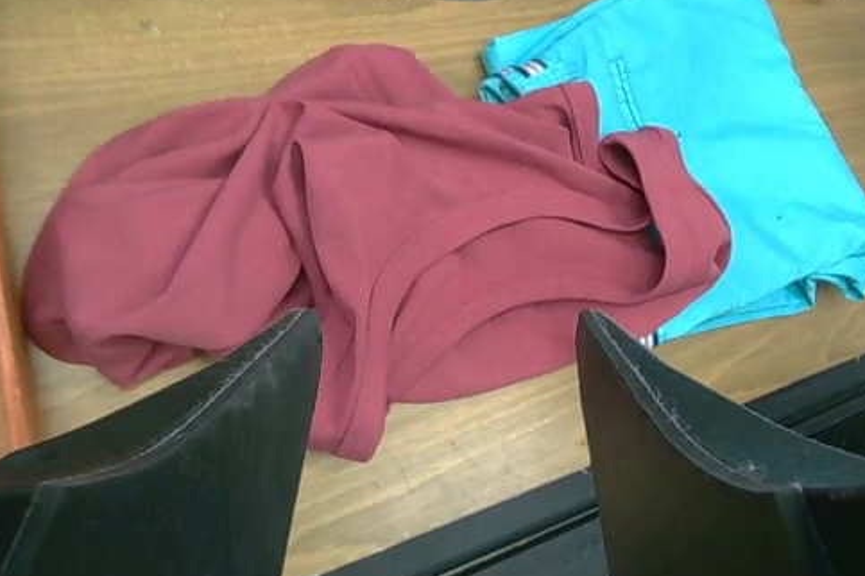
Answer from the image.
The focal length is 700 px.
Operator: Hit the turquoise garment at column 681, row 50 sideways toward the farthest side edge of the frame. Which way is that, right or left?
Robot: Left.
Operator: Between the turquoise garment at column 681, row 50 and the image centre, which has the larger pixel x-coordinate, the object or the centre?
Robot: The object.
